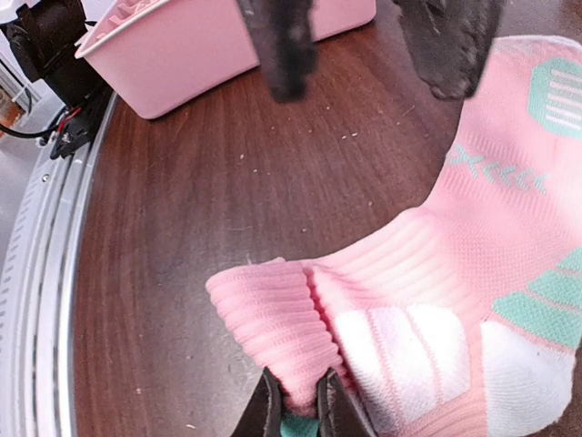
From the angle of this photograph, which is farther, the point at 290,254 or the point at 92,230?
the point at 92,230

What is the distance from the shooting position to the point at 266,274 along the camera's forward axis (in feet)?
0.316

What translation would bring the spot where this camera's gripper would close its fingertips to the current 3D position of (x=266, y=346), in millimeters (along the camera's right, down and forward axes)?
(-10, -19, -13)

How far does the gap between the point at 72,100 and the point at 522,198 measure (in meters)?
0.406

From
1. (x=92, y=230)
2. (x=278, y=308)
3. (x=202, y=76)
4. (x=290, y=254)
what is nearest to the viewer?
(x=278, y=308)

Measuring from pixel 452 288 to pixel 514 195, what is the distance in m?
0.051

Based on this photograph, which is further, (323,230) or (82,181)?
(82,181)

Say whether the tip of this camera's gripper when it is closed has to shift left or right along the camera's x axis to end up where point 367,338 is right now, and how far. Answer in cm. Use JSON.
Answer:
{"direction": "right", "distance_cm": 2.0}

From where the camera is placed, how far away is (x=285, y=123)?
168mm

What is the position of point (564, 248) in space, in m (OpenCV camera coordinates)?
(0.106, 0.013, 0.089)

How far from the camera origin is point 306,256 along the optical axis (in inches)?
4.95

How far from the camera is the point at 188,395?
10.9cm

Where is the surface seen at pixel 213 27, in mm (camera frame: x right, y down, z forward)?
(-55, -127, 176)

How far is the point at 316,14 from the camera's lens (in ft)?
0.629

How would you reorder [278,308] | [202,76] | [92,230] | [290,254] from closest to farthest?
[278,308] < [290,254] < [92,230] < [202,76]

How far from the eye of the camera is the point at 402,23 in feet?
0.212

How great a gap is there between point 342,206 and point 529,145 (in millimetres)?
97

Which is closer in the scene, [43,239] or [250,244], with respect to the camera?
[250,244]

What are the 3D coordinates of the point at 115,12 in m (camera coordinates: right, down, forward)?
(-0.177, -0.201, 0.222)

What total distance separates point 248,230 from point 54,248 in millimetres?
170

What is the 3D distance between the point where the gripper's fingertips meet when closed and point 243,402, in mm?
30

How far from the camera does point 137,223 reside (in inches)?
6.55

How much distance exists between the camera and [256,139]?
168 mm

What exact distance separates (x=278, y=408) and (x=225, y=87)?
0.205 meters

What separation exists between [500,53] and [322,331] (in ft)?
0.641

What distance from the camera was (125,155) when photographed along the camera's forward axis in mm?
207

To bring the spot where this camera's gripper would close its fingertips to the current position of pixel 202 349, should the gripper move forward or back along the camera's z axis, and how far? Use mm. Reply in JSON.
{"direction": "forward", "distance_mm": 26}
